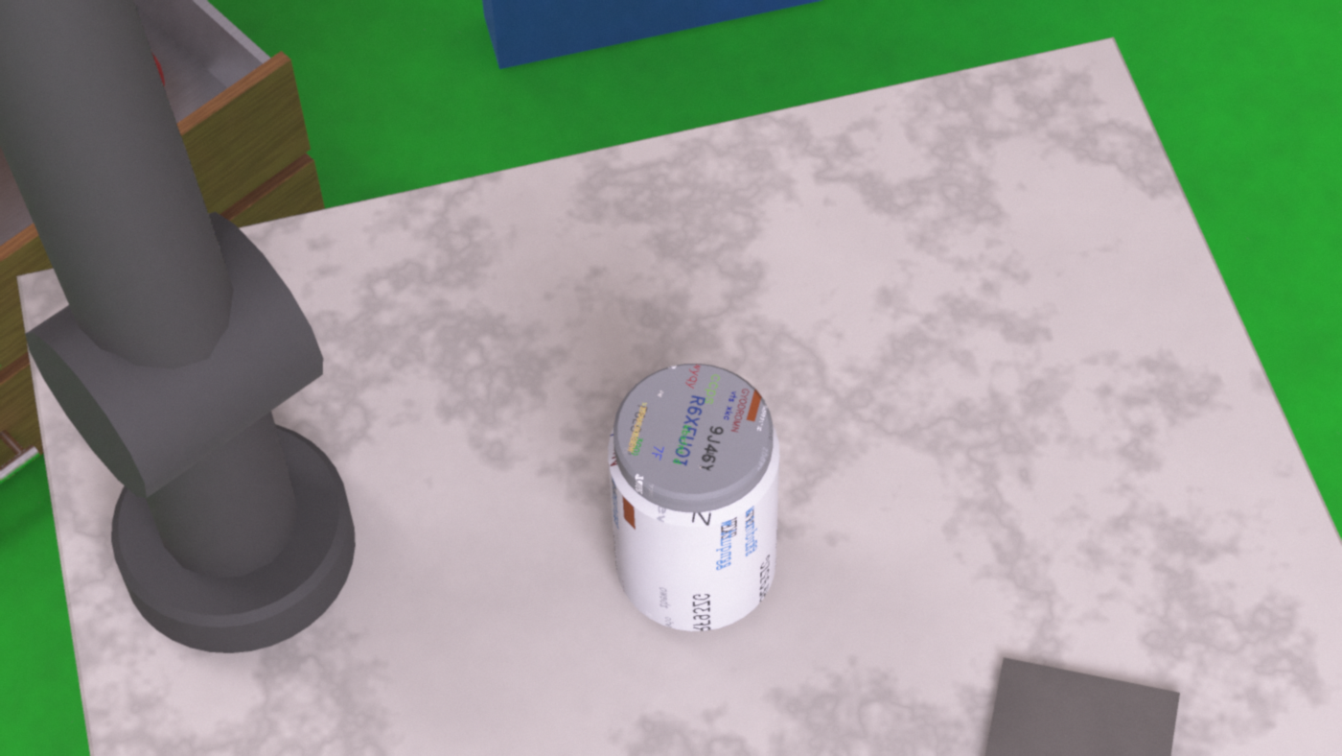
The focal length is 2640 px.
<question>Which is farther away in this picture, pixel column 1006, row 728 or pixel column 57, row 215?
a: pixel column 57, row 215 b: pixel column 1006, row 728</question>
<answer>b</answer>
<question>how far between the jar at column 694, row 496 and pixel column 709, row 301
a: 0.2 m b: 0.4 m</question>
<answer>a</answer>
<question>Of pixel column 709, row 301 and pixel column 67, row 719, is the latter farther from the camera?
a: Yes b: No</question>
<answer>a</answer>
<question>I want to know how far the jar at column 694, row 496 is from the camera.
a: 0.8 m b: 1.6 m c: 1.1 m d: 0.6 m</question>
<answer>c</answer>
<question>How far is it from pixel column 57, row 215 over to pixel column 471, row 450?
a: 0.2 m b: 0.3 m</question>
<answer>b</answer>
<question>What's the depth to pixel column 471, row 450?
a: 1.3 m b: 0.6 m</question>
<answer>a</answer>
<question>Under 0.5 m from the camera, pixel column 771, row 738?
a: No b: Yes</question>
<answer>a</answer>
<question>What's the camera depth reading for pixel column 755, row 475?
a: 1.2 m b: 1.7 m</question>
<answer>a</answer>
